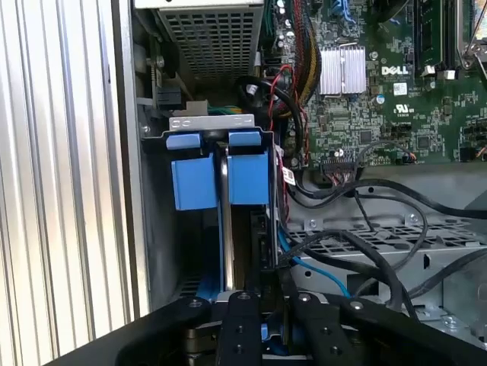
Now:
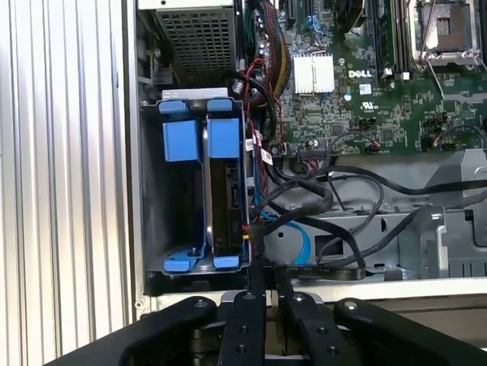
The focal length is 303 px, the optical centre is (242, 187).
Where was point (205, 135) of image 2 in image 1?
[224, 171]
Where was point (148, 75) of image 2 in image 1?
[150, 93]
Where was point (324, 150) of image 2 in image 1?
[351, 161]
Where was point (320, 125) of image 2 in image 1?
[347, 132]
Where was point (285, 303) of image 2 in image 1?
on the gripper
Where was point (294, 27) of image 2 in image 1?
[318, 13]
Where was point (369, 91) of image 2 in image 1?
[404, 92]
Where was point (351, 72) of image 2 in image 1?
[384, 69]
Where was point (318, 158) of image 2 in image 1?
[344, 171]
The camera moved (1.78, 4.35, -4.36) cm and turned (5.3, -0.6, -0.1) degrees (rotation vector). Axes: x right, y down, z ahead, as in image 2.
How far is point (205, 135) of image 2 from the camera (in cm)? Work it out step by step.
Same point in image 1: (224, 171)
Lens distortion: small
Without the rotation = (224, 171) rotated by (-5.3, 0.6, 0.1) degrees = (227, 199)
Parallax in y = 199 - 135 = 64 px
Pixels from centre = 199 - 187 = 12 px
Depth = (focal length * move down - pixels from centre * move ahead) / parallax = (303 * 4.35 - 12 * (-4.36)) / 64 = (1318.05 - (-52.32)) / 64 = 1370.37 / 64 = 21.4 cm
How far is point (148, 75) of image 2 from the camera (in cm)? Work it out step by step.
Same point in image 1: (150, 93)
Lens distortion: small
Without the rotation = (150, 93) rotated by (-5.3, 0.6, 0.1) degrees = (156, 123)
Parallax in y = 123 - 75 = 48 px
Pixels from centre = 123 - 187 = -64 px
Depth = (focal length * move down - pixels from centre * move ahead) / parallax = (303 * 4.35 - (-64) * (-4.36)) / 48 = (1318.05 - 279.04) / 48 = 1039.01 / 48 = 21.6 cm
